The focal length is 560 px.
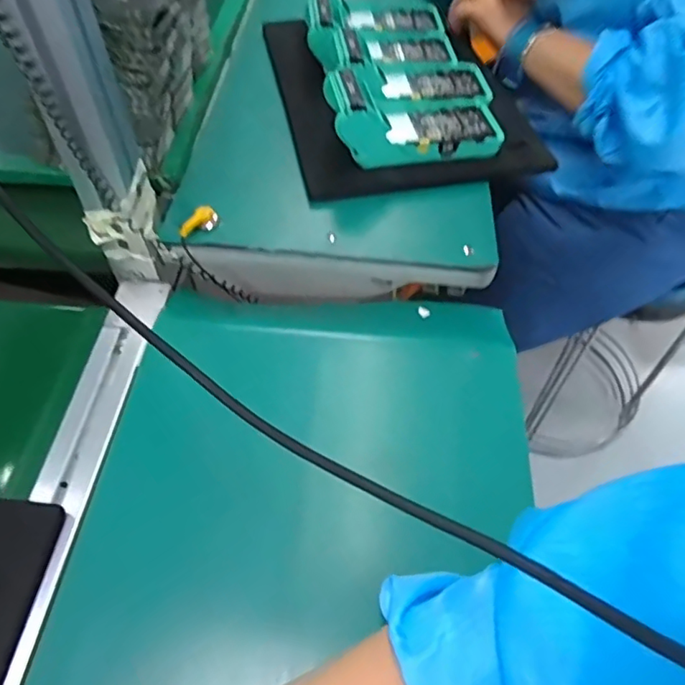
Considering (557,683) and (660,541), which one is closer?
(660,541)

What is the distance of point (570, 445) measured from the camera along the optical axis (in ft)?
4.05

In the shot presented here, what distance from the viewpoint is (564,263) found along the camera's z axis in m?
0.74

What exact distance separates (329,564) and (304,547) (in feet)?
0.10

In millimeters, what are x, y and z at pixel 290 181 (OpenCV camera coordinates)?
(-51, -157, 547)

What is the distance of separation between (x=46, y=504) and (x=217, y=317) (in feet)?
0.67

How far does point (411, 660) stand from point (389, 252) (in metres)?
0.32

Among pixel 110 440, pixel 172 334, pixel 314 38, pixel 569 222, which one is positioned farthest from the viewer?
pixel 569 222

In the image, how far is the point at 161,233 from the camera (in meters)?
0.48

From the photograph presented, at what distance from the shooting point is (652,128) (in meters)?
0.55

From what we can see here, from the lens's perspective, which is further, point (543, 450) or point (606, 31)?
point (543, 450)

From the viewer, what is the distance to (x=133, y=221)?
1.454 ft

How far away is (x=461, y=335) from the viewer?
479 millimetres

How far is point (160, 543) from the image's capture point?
425mm

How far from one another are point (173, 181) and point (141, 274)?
99 millimetres

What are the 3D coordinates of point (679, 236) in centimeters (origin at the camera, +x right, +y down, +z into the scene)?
(41.9, -13.2, 69.7)

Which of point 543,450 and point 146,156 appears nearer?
point 146,156

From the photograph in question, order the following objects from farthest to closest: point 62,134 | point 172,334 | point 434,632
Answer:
point 172,334
point 62,134
point 434,632

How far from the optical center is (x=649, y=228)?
27.18 inches

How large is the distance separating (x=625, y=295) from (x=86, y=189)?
68.9 cm

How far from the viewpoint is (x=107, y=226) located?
1.464ft

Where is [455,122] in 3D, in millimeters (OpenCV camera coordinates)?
(116, -225, 573)
